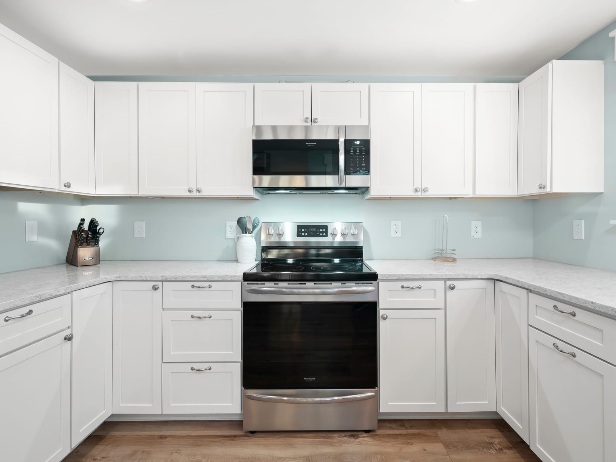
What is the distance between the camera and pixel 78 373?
5.39ft

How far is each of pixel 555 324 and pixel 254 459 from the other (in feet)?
5.41

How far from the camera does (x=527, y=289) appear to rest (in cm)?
156

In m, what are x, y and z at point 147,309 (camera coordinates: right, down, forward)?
(-0.95, 0.46, 1.87)

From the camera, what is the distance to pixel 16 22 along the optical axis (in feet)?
6.09

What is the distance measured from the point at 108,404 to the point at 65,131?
1663 millimetres

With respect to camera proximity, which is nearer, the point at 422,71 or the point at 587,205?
the point at 587,205

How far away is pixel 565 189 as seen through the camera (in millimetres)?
1831

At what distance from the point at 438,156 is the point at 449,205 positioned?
0.49m

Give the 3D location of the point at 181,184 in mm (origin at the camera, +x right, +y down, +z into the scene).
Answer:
(-881, -327, 2200)

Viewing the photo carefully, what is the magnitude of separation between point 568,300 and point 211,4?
2235 mm

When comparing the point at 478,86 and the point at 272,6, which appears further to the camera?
the point at 478,86

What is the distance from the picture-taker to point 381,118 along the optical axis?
84.5 inches

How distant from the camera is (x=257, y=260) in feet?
8.01

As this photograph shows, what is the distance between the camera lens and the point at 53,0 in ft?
5.44

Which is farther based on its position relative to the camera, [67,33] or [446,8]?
[67,33]

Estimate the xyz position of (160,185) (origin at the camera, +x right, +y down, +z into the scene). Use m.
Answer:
(-1.03, -0.32, 2.21)

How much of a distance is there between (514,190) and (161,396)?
105 inches

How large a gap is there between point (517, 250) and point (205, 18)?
2.76m

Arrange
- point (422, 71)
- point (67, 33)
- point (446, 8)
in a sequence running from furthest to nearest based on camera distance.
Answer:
point (422, 71) → point (67, 33) → point (446, 8)

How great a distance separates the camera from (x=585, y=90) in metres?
1.80

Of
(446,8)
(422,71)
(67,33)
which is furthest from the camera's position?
(422,71)

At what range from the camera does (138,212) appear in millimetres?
2525
